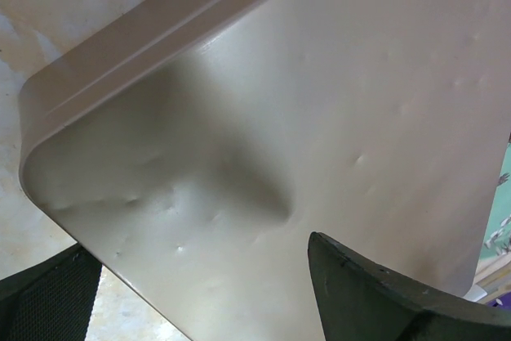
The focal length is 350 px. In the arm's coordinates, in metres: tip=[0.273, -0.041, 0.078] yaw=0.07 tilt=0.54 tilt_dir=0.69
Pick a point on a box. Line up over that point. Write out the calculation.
Box: pixel (311, 123)
Spot straight below the gripper: (205, 242)
Gap right in the picture: about 0.038 m
Gap up in the picture: about 0.049 m
Picture right, in the arm's axes = (cos(yaw), sin(yaw)) = (cos(0.07), sin(0.07)) = (0.998, 0.070)
Picture up, in the arm's axes = (-sin(yaw), cos(yaw)) = (-0.070, 0.998)
Move = gap right * picture right + gap up * picture up = 0.038 * (0.998, 0.070) + 0.049 * (-0.070, 0.998) = (0.034, 0.052) m
Target = tip + move = (0.273, -0.041) + (0.034, 0.052) = (0.307, 0.011) m
Length of the move = sqrt(0.034^2 + 0.052^2) = 0.062 m
Lined up already (within 0.02 m)? 0.062 >= 0.02, so no
